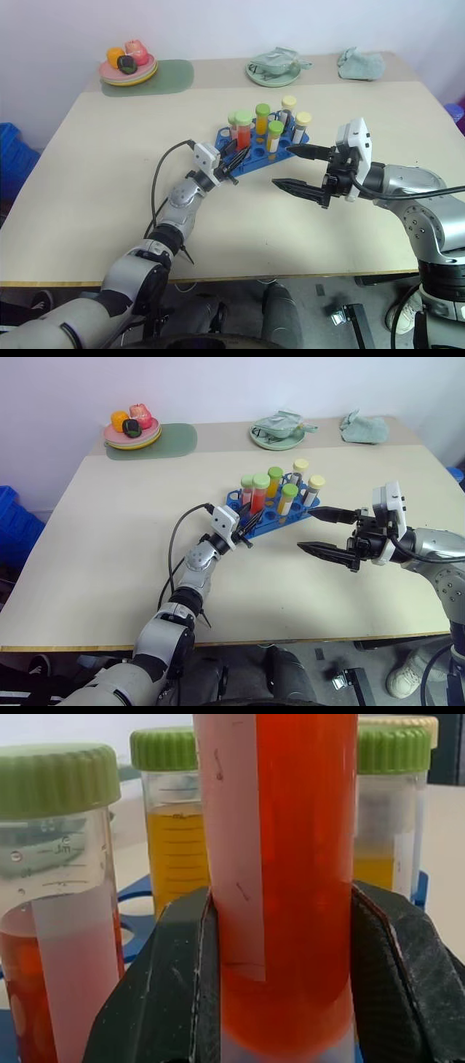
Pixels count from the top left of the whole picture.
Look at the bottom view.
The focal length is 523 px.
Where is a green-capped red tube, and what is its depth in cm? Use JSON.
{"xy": [279, 829], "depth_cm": 8.0}
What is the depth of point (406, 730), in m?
0.144
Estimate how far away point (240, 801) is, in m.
0.081
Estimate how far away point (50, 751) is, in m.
0.105
